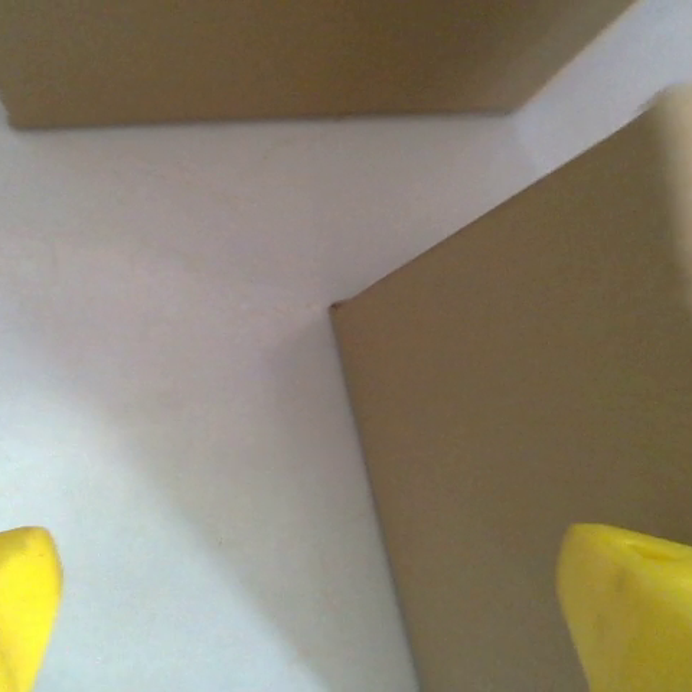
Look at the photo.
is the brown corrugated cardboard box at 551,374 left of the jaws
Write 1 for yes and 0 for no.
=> 0
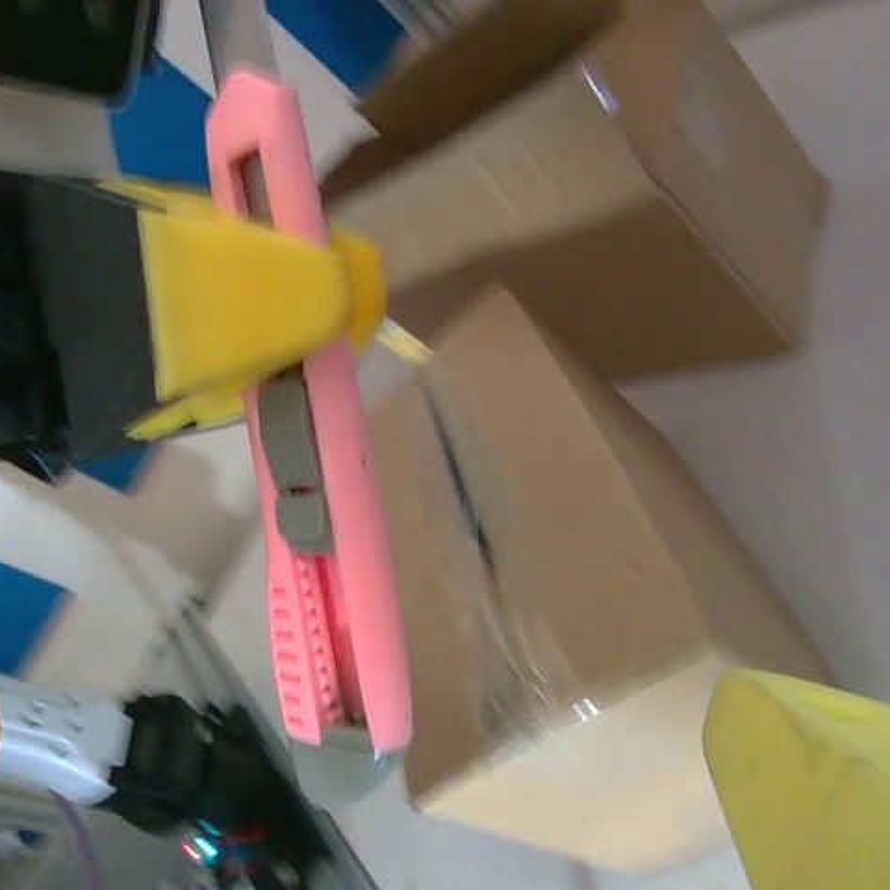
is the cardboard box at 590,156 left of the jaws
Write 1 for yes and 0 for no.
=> 0
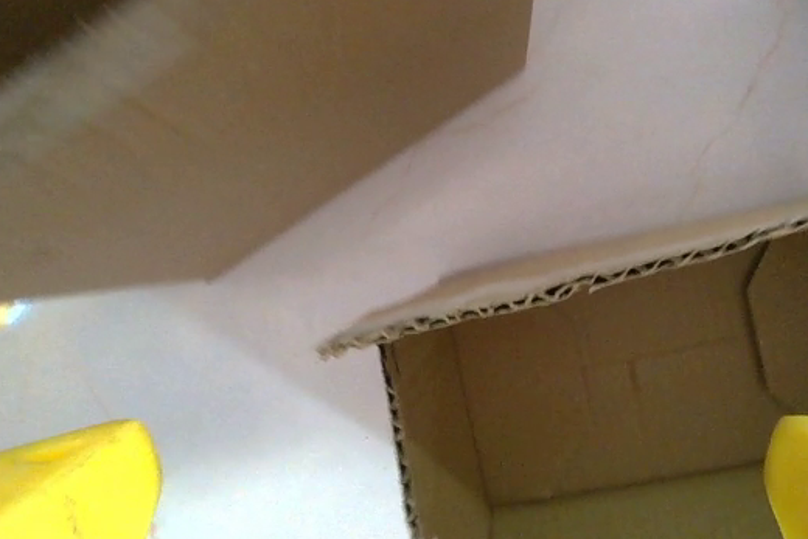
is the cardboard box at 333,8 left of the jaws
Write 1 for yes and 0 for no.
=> 1
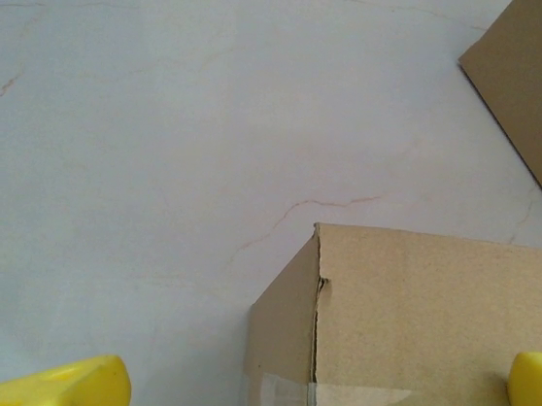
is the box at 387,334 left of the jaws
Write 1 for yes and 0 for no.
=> 0
